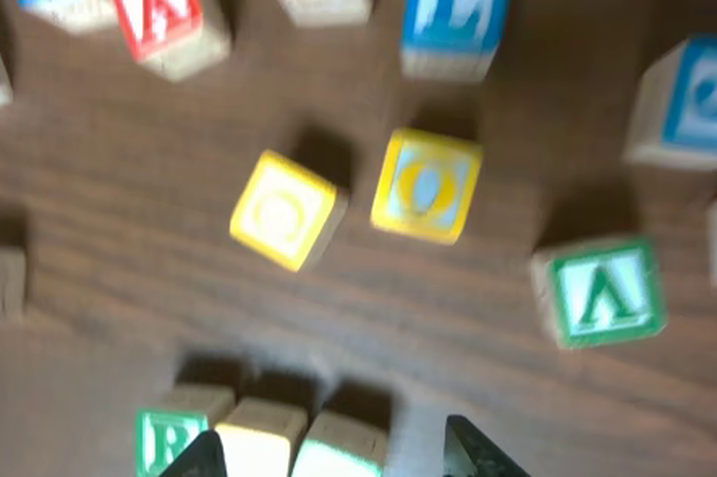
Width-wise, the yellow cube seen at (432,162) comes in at 3 cm.
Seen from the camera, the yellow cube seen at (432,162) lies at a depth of 17 cm.
